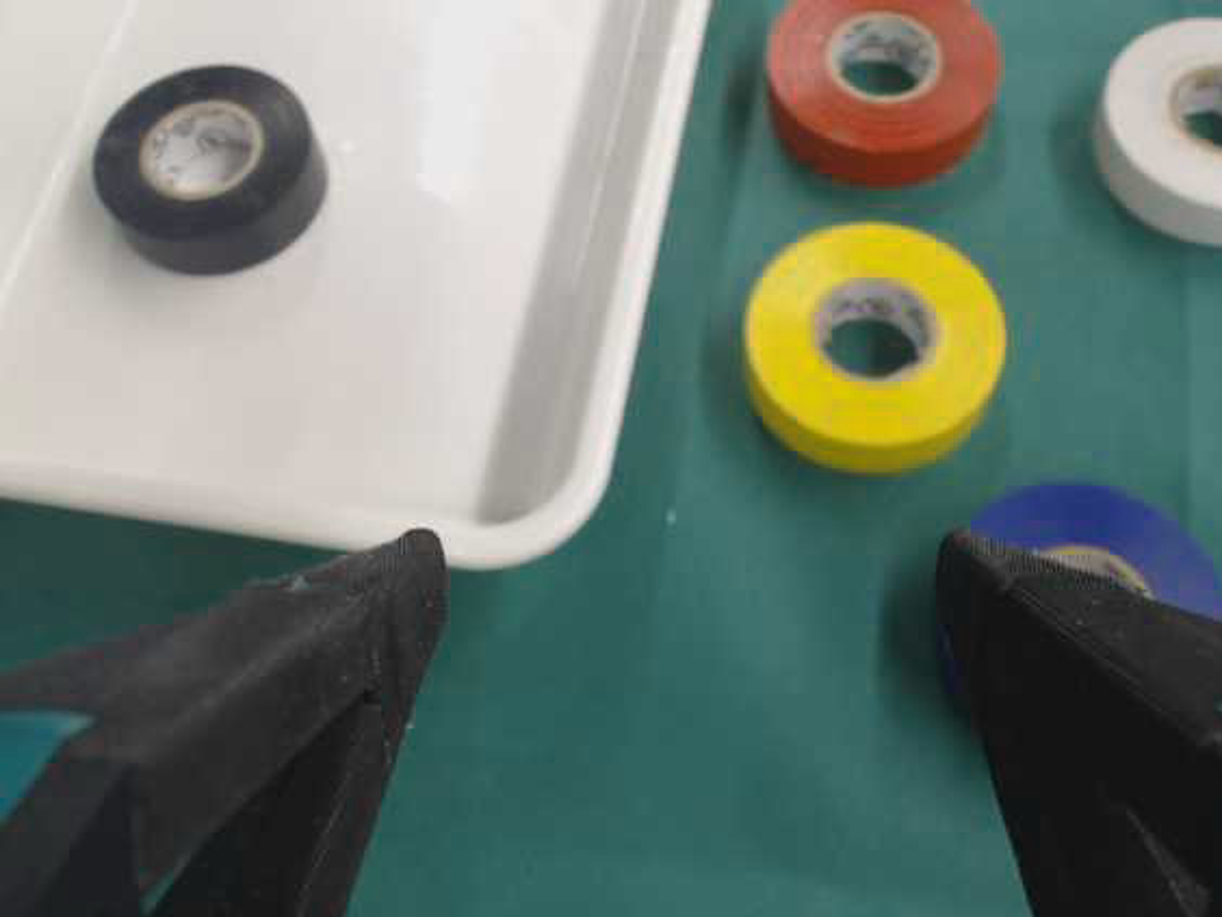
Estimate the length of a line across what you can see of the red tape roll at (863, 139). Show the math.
Actual size: about 7.0 cm
Edge pixels: (770, 93), (995, 93)
Apparent size = 995 - 770 = 225 px
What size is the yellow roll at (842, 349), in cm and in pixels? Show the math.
Actual size: about 7.3 cm
Edge pixels: (746, 349), (1004, 349)
Apparent size = 1004 - 746 = 258 px
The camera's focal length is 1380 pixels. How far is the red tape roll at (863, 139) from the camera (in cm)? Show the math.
Depth = focal length * actual size / apparent size = 1380 * 7.0 / 225 = 42.9 cm
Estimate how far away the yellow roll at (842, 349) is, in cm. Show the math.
Depth = focal length * actual size / apparent size = 1380 * 7.3 / 258 = 39.0 cm
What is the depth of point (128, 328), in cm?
41.2
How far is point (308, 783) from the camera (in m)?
0.137
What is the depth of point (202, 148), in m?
0.430
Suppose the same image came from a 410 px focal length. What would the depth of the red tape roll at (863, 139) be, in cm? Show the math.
Depth = focal length * actual size / apparent size = 410 * 7.0 / 225 = 12.8 cm
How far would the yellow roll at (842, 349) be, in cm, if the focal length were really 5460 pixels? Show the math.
Depth = focal length * actual size / apparent size = 5460 * 7.3 / 258 = 154.5 cm
